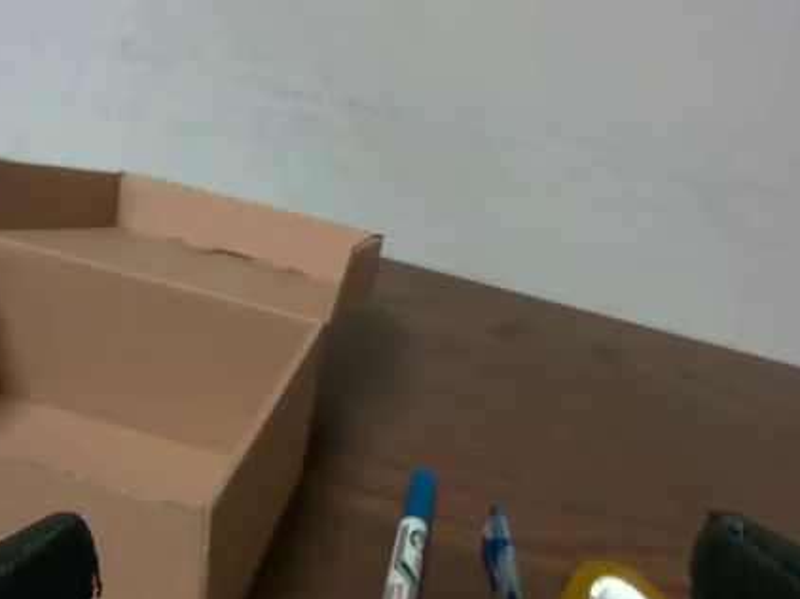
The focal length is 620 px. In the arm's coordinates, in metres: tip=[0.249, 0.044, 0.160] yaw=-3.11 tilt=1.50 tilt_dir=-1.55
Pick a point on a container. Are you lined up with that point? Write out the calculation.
Container: pixel (74, 455)
Going straight down, the gripper lands: below the image
Offset right in the image ≈ -0.145 m
Offset up in the image ≈ 0.188 m
Image right, in the arm's axes = (cos(yaw), sin(yaw)) = (cos(-3.11), sin(-3.11)) = (-1.000, -0.032)
Image up, in the arm's axes = (-sin(yaw), cos(yaw)) = (0.032, -1.000)
Move = offset right × image right + offset up × image up = -0.145 × (-1.000, -0.032) + 0.188 × (0.032, -1.000) = (0.151, -0.183) m
Target = tip + move = (0.249, 0.044) + (0.151, -0.183) = (0.400, -0.139) m
Length of the move = √(0.151² + (-0.183)²) = 0.237 m
Lined up (within 0.02 m)? 0.237 ≥ 0.02, so no
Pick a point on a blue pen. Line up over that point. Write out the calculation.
Blue pen: pixel (507, 577)
Going straight down, the gripper lands: below the image
Offset right in the image ≈ 0.085 m
Offset up in the image ≈ 0.146 m
Image right, in the arm's axes = (cos(yaw), sin(yaw)) = (cos(-3.11), sin(-3.11)) = (-1.000, -0.032)
Image up, in the arm's axes = (-sin(yaw), cos(yaw)) = (0.032, -1.000)
Move = offset right × image right + offset up × image up = 0.085 × (-1.000, -0.032) + 0.146 × (0.032, -1.000) = (-0.080, -0.149) m
Target = tip + move = (0.249, 0.044) + (-0.080, -0.149) = (0.169, -0.105) m
Length of the move = √((-0.080)² + (-0.149)²) = 0.169 m
Lined up already (within 0.02 m)? 0.169 ≥ 0.02, so no
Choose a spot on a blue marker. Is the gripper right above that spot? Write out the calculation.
Blue marker: pixel (399, 577)
Going straight down, the gripper lands: below the image
Offset right in the image ≈ 0.028 m
Offset up in the image ≈ 0.129 m
Image right, in the arm's axes = (cos(yaw), sin(yaw)) = (cos(-3.11), sin(-3.11)) = (-1.000, -0.032)
Image up, in the arm's axes = (-sin(yaw), cos(yaw)) = (0.032, -1.000)
Move = offset right × image right + offset up × image up = 0.028 × (-1.000, -0.032) + 0.129 × (0.032, -1.000) = (-0.024, -0.130) m
Target = tip + move = (0.249, 0.044) + (-0.024, -0.130) = (0.225, -0.086) m
Length of the move = √((-0.024)² + (-0.130)²) = 0.132 m
Lined up (within 0.02 m)? 0.132 ≥ 0.02, so no
